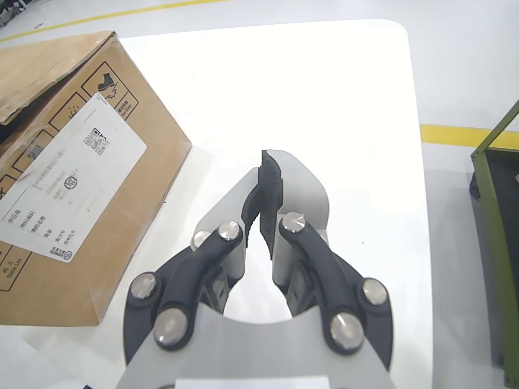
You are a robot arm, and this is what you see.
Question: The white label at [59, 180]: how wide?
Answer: 7 centimetres

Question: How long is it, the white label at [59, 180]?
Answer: 13 centimetres

